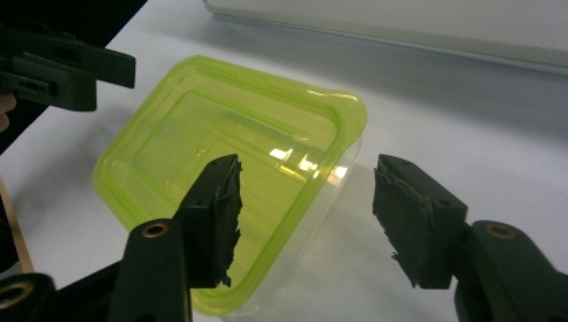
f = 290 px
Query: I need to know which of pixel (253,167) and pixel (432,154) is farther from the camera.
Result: pixel (253,167)
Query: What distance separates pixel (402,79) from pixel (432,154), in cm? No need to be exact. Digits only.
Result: 6
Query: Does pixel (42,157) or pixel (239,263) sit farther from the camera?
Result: pixel (42,157)
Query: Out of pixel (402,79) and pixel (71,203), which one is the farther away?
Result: pixel (71,203)
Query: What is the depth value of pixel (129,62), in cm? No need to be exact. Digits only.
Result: 23
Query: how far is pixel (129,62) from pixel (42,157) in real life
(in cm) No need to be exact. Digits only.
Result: 20
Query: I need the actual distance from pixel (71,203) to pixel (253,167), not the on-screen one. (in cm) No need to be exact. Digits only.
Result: 19
